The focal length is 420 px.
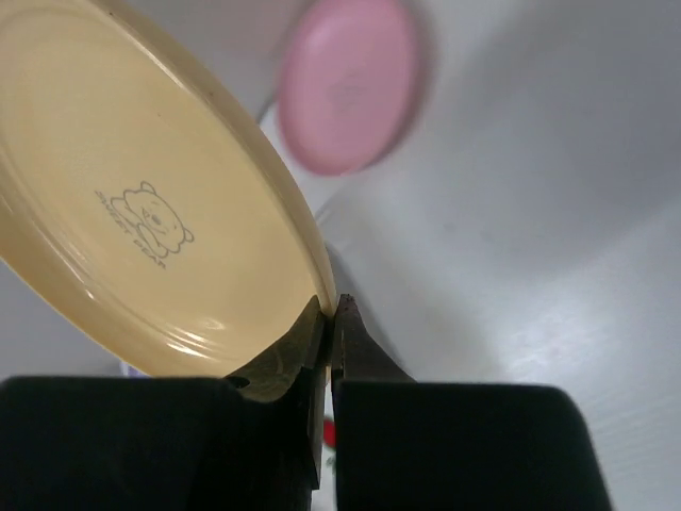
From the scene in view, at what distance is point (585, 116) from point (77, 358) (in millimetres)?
920

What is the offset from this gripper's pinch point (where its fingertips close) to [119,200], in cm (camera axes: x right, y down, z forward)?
(-9.1, -4.1, 2.6)

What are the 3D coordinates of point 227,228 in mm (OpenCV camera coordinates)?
(-47, -9, 159)

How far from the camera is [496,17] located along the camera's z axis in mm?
350

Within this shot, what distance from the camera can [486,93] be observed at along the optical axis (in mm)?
358

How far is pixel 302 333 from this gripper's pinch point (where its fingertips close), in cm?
4.5

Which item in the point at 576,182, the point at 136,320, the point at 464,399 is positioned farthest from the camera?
the point at 576,182

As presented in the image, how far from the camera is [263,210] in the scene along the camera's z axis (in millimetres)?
143

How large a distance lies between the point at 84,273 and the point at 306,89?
35.0 cm

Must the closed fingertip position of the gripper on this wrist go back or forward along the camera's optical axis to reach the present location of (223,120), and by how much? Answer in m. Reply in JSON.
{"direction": "back", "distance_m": 0.044}

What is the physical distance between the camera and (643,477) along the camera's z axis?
0.950 ft

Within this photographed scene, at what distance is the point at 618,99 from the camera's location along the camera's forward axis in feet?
0.966

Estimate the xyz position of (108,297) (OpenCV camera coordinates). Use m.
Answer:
(-0.129, 0.024, 0.221)

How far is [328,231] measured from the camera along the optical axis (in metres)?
0.484

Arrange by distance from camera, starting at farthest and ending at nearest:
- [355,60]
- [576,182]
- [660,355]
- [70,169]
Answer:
[355,60] → [576,182] → [660,355] → [70,169]

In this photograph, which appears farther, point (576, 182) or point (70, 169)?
point (576, 182)

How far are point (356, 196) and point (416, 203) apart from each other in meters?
0.076

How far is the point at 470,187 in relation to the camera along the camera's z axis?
0.369 meters

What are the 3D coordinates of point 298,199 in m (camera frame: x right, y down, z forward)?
(-0.015, -0.015, 0.123)

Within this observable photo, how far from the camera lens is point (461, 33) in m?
0.371

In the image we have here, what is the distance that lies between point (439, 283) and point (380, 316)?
79 millimetres

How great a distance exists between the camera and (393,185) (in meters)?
0.423

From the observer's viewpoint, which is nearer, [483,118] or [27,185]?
[27,185]

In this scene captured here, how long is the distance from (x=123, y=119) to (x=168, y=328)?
11.7 centimetres

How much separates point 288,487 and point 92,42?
13.4cm

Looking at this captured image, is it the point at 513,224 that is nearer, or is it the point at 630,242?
the point at 630,242

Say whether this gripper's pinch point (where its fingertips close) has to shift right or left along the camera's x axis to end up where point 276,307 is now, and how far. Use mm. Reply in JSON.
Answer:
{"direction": "left", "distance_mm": 25}
